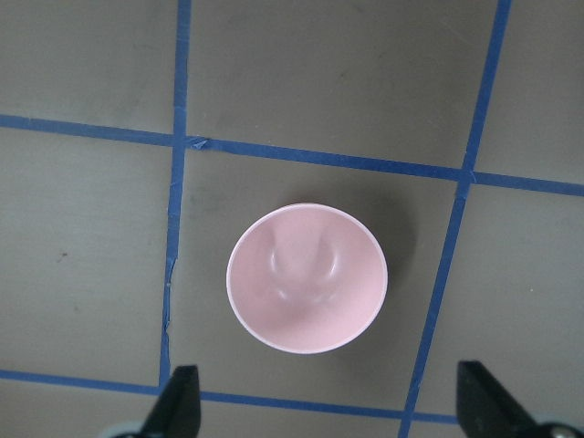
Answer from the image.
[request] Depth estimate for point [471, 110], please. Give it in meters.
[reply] 0.333 meters
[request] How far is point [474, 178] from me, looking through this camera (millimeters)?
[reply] 347 millimeters
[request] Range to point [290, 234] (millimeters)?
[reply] 357 millimeters
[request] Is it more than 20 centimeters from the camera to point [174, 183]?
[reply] Yes
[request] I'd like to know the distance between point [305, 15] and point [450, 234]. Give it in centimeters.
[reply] 21.1 centimeters
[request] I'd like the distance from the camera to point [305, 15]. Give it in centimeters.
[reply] 31.3 centimeters
